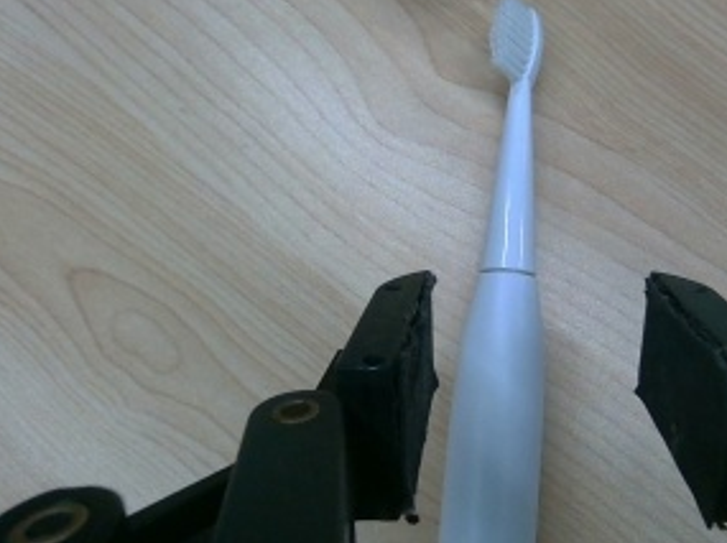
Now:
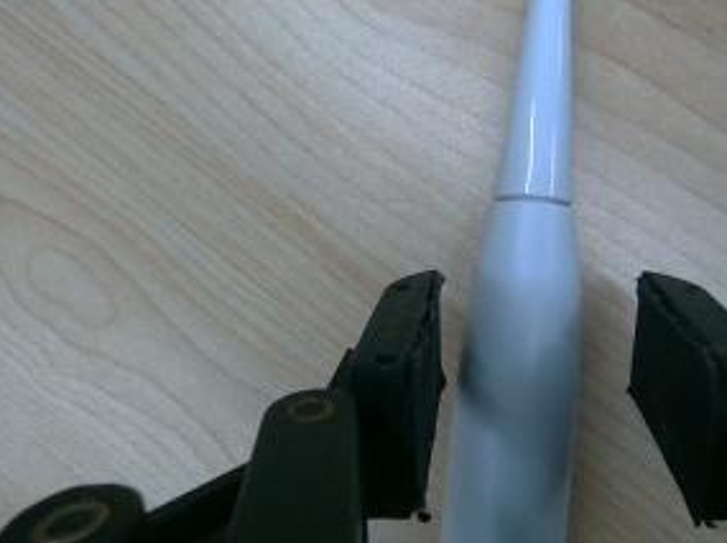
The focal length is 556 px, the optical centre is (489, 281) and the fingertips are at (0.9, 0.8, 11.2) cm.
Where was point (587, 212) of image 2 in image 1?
[548, 281]
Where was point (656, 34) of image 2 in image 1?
[595, 153]
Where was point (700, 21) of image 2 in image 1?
[625, 145]
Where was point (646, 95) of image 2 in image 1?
[589, 196]
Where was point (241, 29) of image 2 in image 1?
[289, 147]
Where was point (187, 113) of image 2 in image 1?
[246, 208]
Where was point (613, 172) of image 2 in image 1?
[566, 251]
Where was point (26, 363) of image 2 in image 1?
[105, 401]
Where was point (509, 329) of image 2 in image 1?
[491, 370]
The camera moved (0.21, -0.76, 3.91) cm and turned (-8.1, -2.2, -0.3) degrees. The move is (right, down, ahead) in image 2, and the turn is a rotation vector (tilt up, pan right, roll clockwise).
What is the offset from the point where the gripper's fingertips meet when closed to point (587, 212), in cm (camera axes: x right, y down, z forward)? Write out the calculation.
In image 1: (548, 281)
Lens distortion: small
Corrected for the turn = (548, 281) rotated by (8.1, 2.2, 0.3) degrees = (571, 202)
Disparity in x = 571 - 587 = -16 px
Pixels from centre = 571 - 489 = 82 px
Depth = (focal length * move right - pixels from centre * move ahead) / disparity = (556 * 0.21 - 82 * 3.91) / (-16) = (116.76 - 320.62) / (-16) = -203.86 / (-16) = 12.7 cm
Right of the camera = (x - centre x) * depth / focal length = (587 - 489) * 12.7 / 556 = 2.2 cm
Down from the camera = (y - centre y) * depth / focal length = (212 - 281) * 12.7 / 556 = -1.6 cm
From the fingertips = (right, down, depth) - fingertips = (2.2, -1.6, 12.7) - (0.9, 0.8, 11.2) = (1.3, -2.4, 1.5) cm
Between the fingers? no
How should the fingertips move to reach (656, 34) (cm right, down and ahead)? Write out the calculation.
In image 1: (595, 153)
Lens distortion: small
Corrected for the turn = (595, 153) rotated by (8.1, 2.2, 0.3) degrees = (623, 66)
Disparity in x = 623 - 656 = -33 px
Pixels from centre = 623 - 489 = 134 px
Depth = (focal length * move right - pixels from centre * move ahead) / disparity = (556 * 0.21 - 134 * 3.91) / (-33) = (116.76 - 523.94) / (-33) = -407.18 / (-33) = 12.3 cm
Right of the camera = (x - centre x) * depth / focal length = (656 - 489) * 12.3 / 556 = 3.7 cm
Down from the camera = (y - centre y) * depth / focal length = (34 - 281) * 12.3 / 556 = -5.5 cm
From the fingertips = (right, down, depth) - fingertips = (3.7, -5.5, 12.3) - (0.9, 0.8, 11.2) = (2.8, -6.3, 1.1) cm
Between the fingers? no
